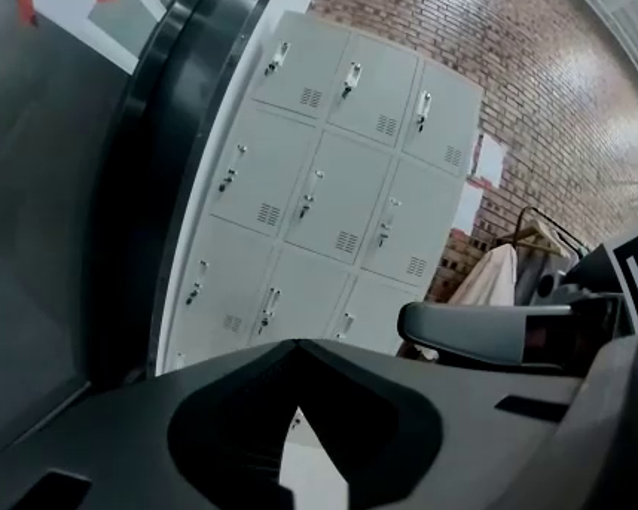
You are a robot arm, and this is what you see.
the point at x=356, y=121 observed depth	28.4 inches
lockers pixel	x=335, y=189
